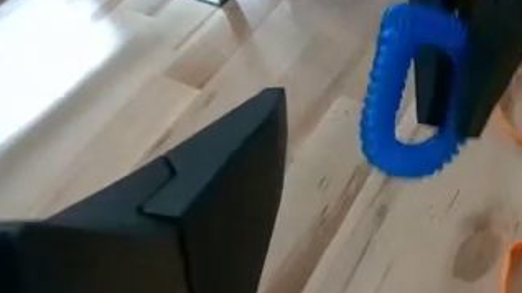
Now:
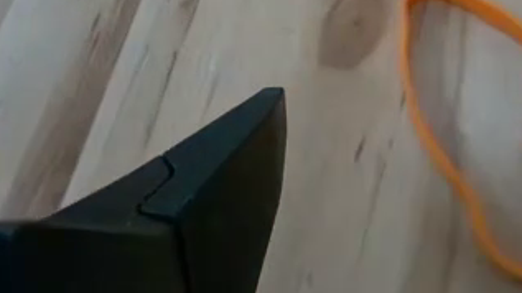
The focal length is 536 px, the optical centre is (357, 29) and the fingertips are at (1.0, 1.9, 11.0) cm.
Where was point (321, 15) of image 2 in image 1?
[459, 242]
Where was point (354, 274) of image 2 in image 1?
out of view
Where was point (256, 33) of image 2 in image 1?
[417, 243]
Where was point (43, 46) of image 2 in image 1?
[292, 215]
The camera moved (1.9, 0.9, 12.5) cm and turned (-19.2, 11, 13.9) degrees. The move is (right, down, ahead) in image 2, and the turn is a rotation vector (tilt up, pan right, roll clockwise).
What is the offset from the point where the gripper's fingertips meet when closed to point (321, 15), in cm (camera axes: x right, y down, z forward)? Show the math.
Same point in image 1: (459, 242)
Lens distortion: small
Without the rotation = (459, 242) rotated by (19.2, -11, -13.9) degrees = (375, 35)
Shift in x = 375 - 321 = 54 px
Pixels from centre = 375 - 357 = 18 px
Depth = (focal length · move right - pixels from centre · move ahead) / shift = (536 · 1.9 - 18 · 12.5) / 54 = (1018.4 - 225) / 54 = 793.4 / 54 = 14.7 cm
Right of the camera = (x - centre x) · depth / focal length = (321 - 357) · 14.7 / 536 = -1.0 cm
Down from the camera = (y - centre y) · depth / focal length = (15 - 29) · 14.7 / 536 = -0.4 cm
Offset = (right, down, depth) - fingertips = (-1.0, -0.4, 14.7) - (1.0, 1.9, 11.0) = (-2.0, -2.3, 3.7) cm
Is that point where the fingertips would close? no
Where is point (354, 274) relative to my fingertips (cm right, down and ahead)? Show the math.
Same point in image 1: out of view, so can't triangulate
Depth by eye ≈ 11.7 cm
Right of the camera = (x - centre x) · depth / focal length = (354 - 357) · 11.7 / 536 = -0.1 cm
Down from the camera = (y - centre y) · depth / focal length = (274 - 29) · 11.7 / 536 = 5.3 cm
Offset = (right, down, depth) - fingertips = (-0.1, 5.3, 11.7) - (1.0, 1.9, 11.0) = (-1.1, 3.4, 0.7) cm
Is that point where the fingertips would close? no
